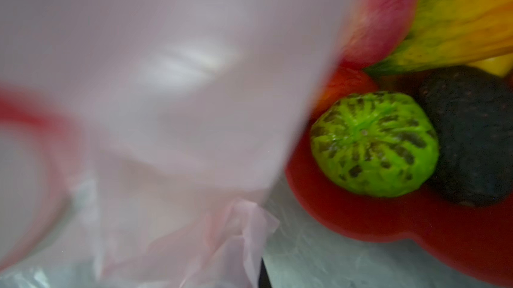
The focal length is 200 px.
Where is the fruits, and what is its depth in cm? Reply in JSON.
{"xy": [374, 142], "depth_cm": 11.5}
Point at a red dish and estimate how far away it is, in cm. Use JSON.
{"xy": [433, 232], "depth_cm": 11.5}
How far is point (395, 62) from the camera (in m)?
0.147
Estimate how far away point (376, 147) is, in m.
0.113
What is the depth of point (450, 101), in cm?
12.7
